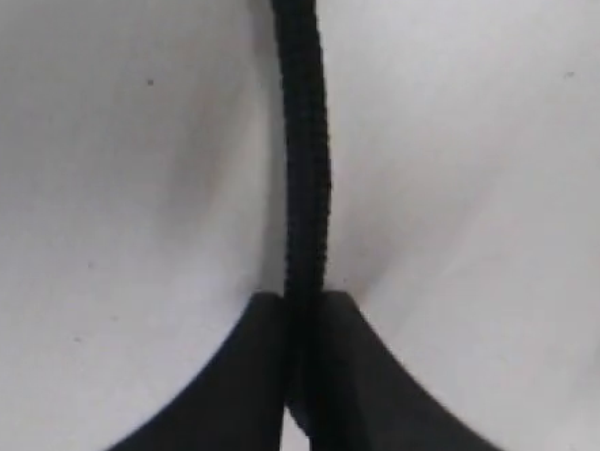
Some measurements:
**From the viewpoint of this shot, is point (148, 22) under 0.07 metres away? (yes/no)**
No

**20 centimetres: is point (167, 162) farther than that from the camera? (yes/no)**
No

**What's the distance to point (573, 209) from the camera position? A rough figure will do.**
Approximately 12 centimetres

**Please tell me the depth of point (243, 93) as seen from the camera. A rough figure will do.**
Approximately 11 centimetres

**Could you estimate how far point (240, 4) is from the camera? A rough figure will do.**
Approximately 10 centimetres

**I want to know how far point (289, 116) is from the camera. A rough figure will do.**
Approximately 11 centimetres

